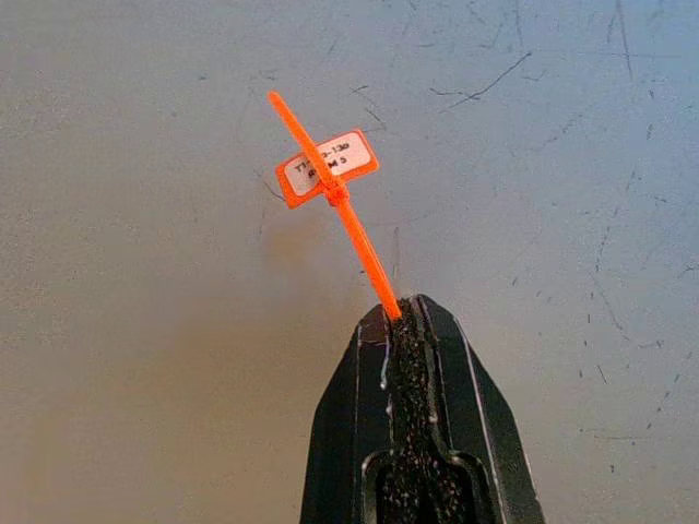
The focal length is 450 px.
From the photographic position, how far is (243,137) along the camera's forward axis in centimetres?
15.1

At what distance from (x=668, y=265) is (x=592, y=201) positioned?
3.1 cm

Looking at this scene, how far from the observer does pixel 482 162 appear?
0.139 meters

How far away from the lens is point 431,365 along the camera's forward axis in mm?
77

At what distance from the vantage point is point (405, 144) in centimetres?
14.2

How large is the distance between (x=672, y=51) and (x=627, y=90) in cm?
1.4

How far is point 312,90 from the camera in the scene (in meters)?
0.144

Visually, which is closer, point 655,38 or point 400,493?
point 400,493

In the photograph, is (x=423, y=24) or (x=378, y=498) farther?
(x=423, y=24)

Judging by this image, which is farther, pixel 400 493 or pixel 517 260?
pixel 517 260

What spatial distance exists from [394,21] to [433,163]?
4.4 cm

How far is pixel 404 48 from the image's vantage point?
0.440 feet

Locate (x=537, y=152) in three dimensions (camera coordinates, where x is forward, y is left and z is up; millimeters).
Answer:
(135, -56, 33)

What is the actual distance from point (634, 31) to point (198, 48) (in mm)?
132

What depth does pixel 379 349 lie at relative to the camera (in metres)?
0.082

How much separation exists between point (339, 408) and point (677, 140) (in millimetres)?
127

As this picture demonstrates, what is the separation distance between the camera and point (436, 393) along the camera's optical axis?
2.83 inches

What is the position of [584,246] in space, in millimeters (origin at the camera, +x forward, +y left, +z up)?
(138, -72, 4)

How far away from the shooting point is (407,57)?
0.442 feet

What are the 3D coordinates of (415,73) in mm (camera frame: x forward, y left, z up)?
(136, -19, 57)
